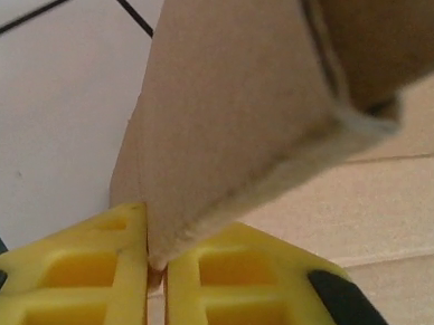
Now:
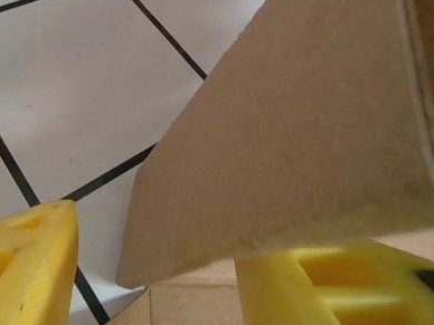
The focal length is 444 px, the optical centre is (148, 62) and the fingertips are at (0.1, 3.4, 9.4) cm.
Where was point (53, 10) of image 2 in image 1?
[34, 39]
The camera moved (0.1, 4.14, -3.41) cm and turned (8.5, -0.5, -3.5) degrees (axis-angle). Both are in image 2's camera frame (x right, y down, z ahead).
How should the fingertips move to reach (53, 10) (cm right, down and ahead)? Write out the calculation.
Match in image 1: (34, 39)
Lens distortion: small
Corrected for the turn = (34, 39) rotated by (-8.5, 0.5, 3.5) degrees = (37, 98)
Shift in y = 98 - 10 = 88 px
Pixels from centre = 98 - 62 = 36 px
Depth = (focal length * move down - pixels from centre * move ahead) / shift = (444 * 4.14 - 36 * (-3.41)) / 88 = (1838.16 - (-122.76)) / 88 = 1960.92 / 88 = 22.3 cm
Right of the camera = (x - centre x) * depth / focal length = (53 - 148) * 22.3 / 444 = -4.8 cm
Down from the camera = (y - centre y) * depth / focal length = (10 - 62) * 22.3 / 444 = -2.6 cm
Offset = (right, down, depth) - fingertips = (-4.8, -2.6, 22.3) - (0.1, 3.4, 9.4) = (-4.9, -6.0, 12.9) cm
Would the fingertips close on that exact spot? no
